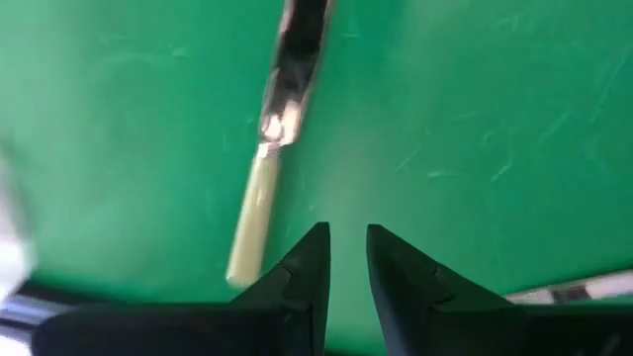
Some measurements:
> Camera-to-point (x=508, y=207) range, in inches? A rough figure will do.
7 inches
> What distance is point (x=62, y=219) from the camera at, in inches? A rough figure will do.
9 inches
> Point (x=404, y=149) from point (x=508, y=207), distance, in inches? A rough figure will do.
3 inches
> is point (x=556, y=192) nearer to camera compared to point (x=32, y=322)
yep
